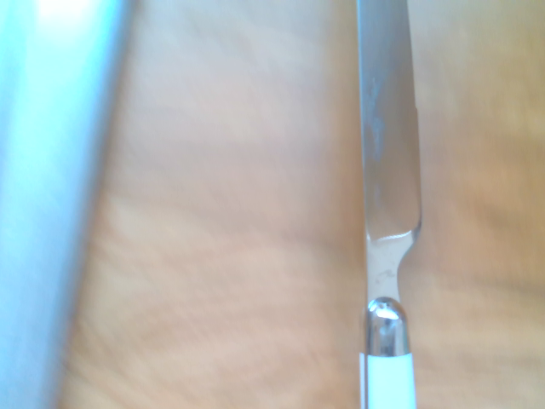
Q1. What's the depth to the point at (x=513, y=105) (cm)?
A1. ~17.4 centimetres

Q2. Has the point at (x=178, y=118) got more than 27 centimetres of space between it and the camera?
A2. No

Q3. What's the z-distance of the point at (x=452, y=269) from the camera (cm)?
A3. ~17.0 centimetres

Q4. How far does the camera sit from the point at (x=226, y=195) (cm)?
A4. ~16.9 centimetres

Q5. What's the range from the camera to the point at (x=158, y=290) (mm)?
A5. ~166 millimetres

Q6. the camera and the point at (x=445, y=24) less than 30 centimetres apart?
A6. Yes

